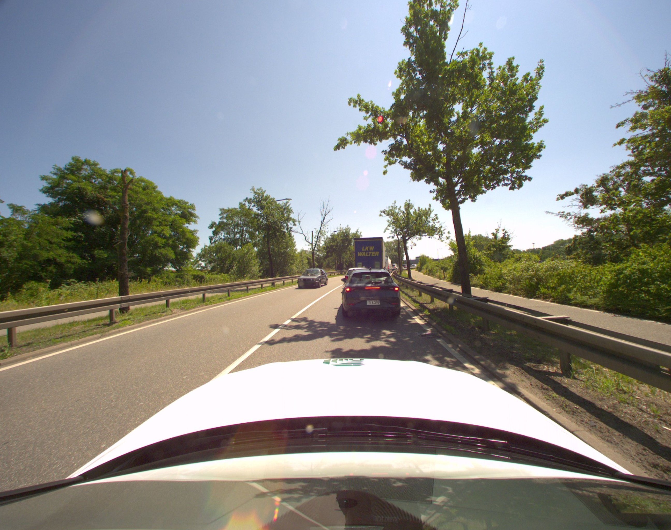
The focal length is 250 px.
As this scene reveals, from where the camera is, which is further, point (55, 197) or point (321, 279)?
point (55, 197)

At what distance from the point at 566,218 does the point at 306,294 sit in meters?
15.4

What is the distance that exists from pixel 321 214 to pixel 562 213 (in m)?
23.2

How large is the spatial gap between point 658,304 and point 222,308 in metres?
11.9

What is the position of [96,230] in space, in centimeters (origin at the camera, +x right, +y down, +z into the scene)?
(-1924, -256, 1979)

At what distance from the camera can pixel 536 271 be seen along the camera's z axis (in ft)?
30.8

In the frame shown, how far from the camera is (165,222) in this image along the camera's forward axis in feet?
77.7

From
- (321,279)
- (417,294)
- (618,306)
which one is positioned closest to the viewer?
(618,306)

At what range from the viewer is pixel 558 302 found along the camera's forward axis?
7826mm

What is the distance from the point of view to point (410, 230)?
703 inches

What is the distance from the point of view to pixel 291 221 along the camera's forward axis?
69.5 feet

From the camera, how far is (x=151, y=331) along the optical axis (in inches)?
244

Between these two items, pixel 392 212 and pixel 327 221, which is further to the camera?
pixel 327 221

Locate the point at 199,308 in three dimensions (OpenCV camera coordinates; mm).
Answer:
(-5137, 1626, 9138)

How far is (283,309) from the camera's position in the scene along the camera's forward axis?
923 centimetres

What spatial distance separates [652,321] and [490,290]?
21.6 ft

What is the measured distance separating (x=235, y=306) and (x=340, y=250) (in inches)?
1328

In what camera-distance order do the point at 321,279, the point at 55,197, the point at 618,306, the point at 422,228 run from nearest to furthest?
the point at 618,306, the point at 422,228, the point at 321,279, the point at 55,197

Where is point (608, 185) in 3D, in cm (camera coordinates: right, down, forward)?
(1254, -361, 1172)

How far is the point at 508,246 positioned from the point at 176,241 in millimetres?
29650

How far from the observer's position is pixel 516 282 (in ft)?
34.8

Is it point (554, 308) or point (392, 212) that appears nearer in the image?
point (554, 308)

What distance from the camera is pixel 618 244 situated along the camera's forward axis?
1220cm
